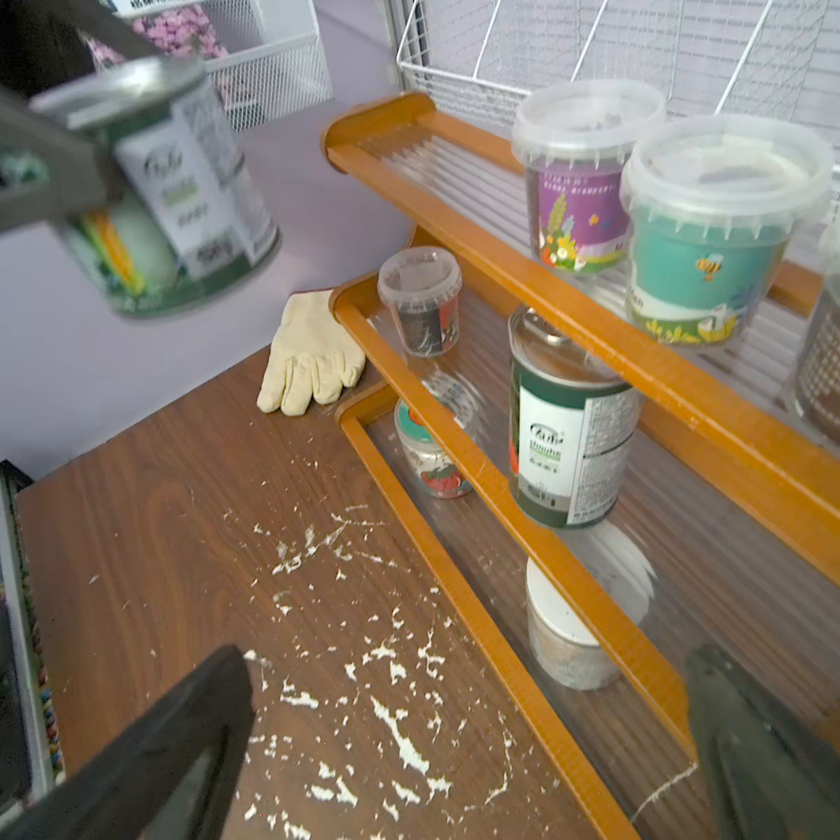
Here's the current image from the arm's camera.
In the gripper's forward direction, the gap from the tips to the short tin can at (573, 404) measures 14 cm.
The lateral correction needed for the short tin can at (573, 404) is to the right.
